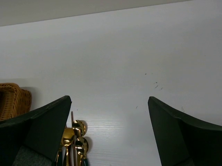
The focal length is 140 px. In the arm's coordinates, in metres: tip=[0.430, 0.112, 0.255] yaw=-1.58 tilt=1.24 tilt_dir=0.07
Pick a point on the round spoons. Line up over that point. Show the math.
Round spoons: at (78, 133)
Spot straight below the gripper: (130, 119)
Gap right in the picture ~ -0.140 m
Gap up in the picture ~ -0.035 m
Picture right, in the arm's axes = (cos(yaw), sin(yaw)) = (cos(-1.58), sin(-1.58)) = (-0.009, -1.000)
Picture up, in the arm's axes = (-sin(yaw), cos(yaw)) = (1.000, -0.009)
Move = gap right * picture right + gap up * picture up = -0.140 * (-0.009, -1.000) + (-0.035) * (1.000, -0.009) = (-0.034, 0.140) m
New position = tip + move = (0.430, 0.112) + (-0.034, 0.140) = (0.396, 0.252) m
Length of the move = sqrt((-0.034)**2 + 0.140**2) = 0.144 m
Already lined up (within 0.02 m)? 0.144 >= 0.02, so no
